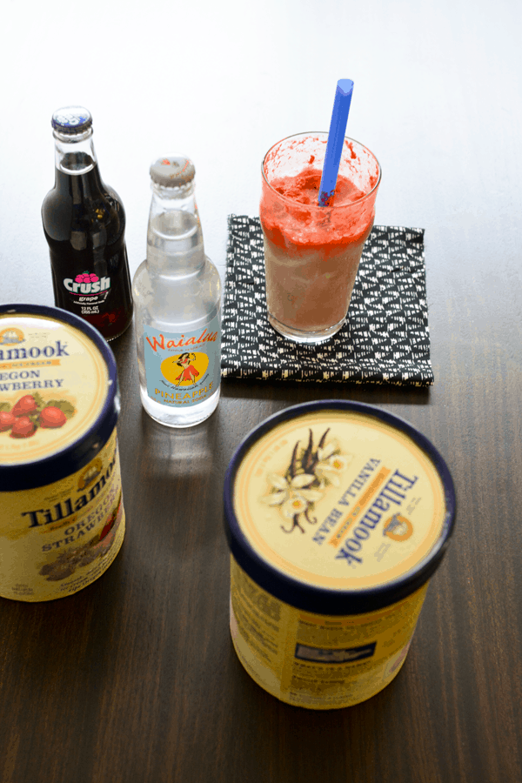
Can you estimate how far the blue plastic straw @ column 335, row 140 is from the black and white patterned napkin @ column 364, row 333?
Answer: I'd say 17 cm.
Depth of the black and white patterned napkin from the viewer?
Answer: I'd estimate 95 cm.
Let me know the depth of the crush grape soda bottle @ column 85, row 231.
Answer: It's 86 cm away.
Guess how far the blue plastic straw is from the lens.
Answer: The blue plastic straw sits about 86 cm away.
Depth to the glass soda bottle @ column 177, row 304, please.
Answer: I'd estimate 83 cm.
